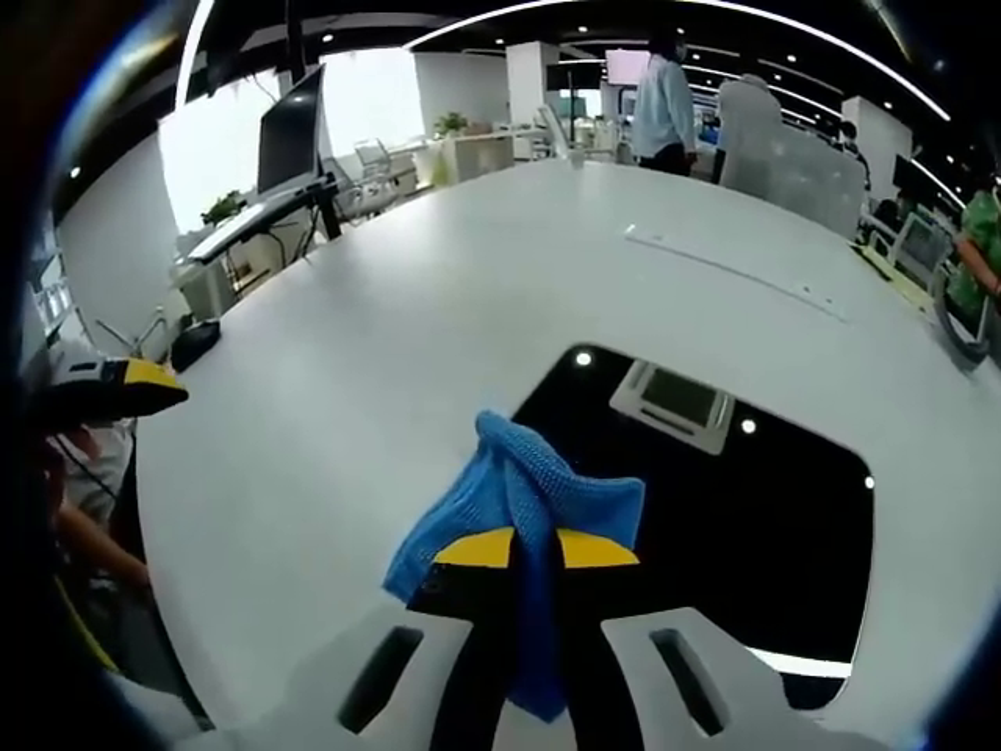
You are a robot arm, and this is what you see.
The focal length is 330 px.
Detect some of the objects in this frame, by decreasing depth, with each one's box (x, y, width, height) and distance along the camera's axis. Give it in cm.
- green potted plant: [435, 111, 34, 27]; 290.2 cm
- white office chair: [355, 139, 36, 41]; 280.3 cm
- white office chair: [538, 105, 34, 55]; 170.5 cm

